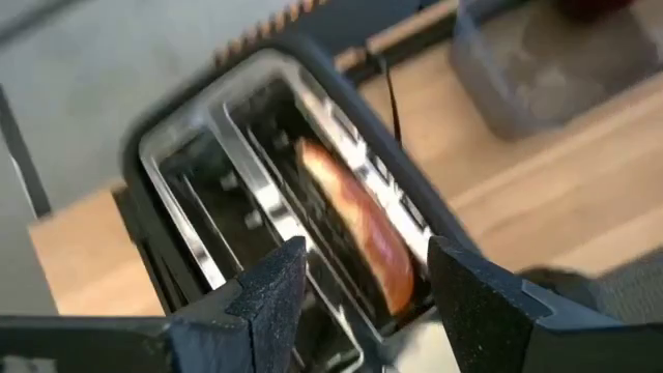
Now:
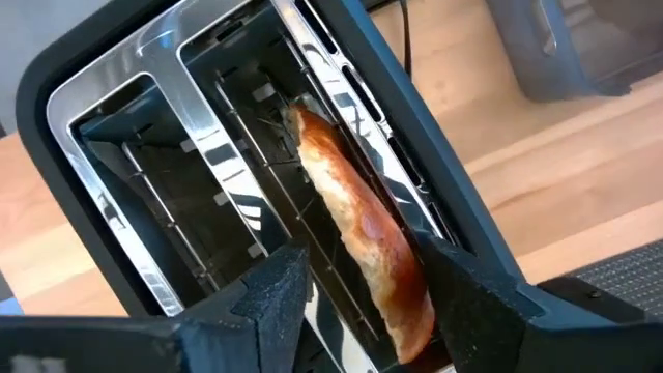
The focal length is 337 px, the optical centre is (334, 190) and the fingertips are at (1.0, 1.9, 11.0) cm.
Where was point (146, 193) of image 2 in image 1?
[203, 213]
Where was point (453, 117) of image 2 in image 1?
[439, 160]
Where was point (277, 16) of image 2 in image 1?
[288, 88]
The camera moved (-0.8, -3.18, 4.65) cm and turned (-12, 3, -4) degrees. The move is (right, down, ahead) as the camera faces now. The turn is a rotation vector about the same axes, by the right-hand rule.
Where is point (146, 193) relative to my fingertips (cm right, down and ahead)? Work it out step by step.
Match in image 1: (203, 213)
Lens distortion: small
Corrected for the turn = (203, 213) rotated by (12, -3, 4) degrees = (182, 132)
Shift in y = 132 - 193 = -61 px
Pixels from centre = 132 - 190 = -58 px
Depth = (focal length · move down - pixels from centre · move ahead) / shift = (337 · (-3.18) - (-58) · 4.65) / (-61) = (-1071.66 - (-269.7)) / (-61) = -801.96 / (-61) = 13.1 cm
Right of the camera = (x - centre x) · depth / focal length = (146 - 334) · 13.1 / 337 = -7.3 cm
Down from the camera = (y - centre y) · depth / focal length = (193 - 190) · 13.1 / 337 = 0.1 cm
From the fingertips = (right, down, depth) - fingertips = (-7.3, 0.1, 13.1) - (1.0, 1.9, 11.0) = (-8.3, -1.8, 2.1) cm
Between the fingers? no
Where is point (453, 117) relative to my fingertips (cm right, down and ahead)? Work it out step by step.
Match in image 1: (439, 160)
Lens distortion: small
Corrected for the turn = (439, 160) rotated by (12, -3, 4) degrees = (428, 95)
Shift in x = 428 - 453 = -25 px
Pixels from centre = 428 - 334 = 94 px
Depth = (focal length · move right - pixels from centre · move ahead) / shift = (337 · (-0.8) - 94 · 4.65) / (-25) = (-269.6 - 437.1) / (-25) = -706.7 / (-25) = 28.3 cm
Right of the camera = (x - centre x) · depth / focal length = (453 - 334) · 28.3 / 337 = 10.0 cm
Down from the camera = (y - centre y) · depth / focal length = (117 - 190) · 28.3 / 337 = -6.1 cm
From the fingertips = (right, down, depth) - fingertips = (10.0, -6.1, 28.3) - (1.0, 1.9, 11.0) = (9.0, -8.0, 17.3) cm
Between the fingers? no
